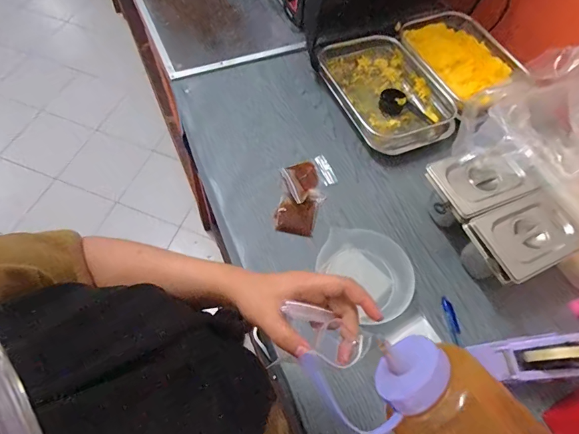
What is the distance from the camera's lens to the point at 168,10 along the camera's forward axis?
42.28 inches

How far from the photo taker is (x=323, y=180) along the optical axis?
741 millimetres

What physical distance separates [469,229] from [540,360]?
0.668ft

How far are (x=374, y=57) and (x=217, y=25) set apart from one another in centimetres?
43.6

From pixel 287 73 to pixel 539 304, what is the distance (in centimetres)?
70.0

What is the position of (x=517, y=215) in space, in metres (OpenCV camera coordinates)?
(0.372, -0.002, 0.613)

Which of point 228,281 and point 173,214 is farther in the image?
point 173,214

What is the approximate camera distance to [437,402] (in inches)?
10.12

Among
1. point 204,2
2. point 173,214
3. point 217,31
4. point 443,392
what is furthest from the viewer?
point 173,214

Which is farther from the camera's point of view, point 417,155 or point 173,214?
point 173,214

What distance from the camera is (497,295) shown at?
71.5 cm

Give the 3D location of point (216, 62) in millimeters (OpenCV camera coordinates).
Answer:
(-171, -361, 866)

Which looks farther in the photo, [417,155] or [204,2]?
[204,2]

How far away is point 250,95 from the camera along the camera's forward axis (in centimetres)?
83.4

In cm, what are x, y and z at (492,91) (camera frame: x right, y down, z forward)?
(36.7, -22.7, 68.0)

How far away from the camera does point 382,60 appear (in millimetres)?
881

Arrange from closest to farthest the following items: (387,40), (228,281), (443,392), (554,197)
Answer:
(443,392) → (228,281) → (554,197) → (387,40)

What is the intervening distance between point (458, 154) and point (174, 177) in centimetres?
129.6

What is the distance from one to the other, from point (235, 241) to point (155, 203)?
1.090 m

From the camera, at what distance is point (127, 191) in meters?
1.611

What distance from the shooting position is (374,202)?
727mm

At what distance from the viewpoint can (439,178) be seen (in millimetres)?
631

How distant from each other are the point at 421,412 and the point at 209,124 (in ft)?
2.242
